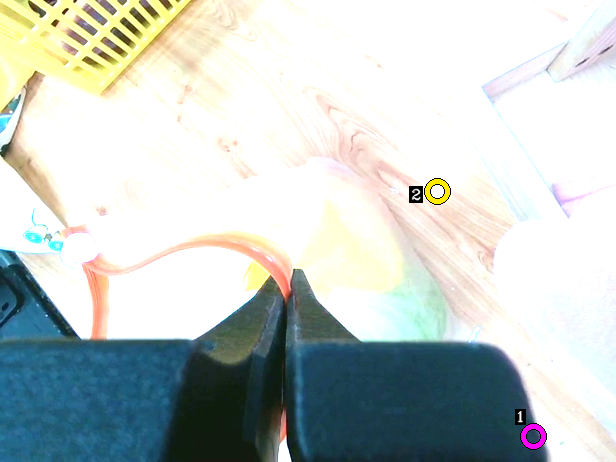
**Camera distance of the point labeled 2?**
36 centimetres.

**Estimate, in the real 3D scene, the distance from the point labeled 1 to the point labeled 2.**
35 centimetres.

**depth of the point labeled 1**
3 centimetres.

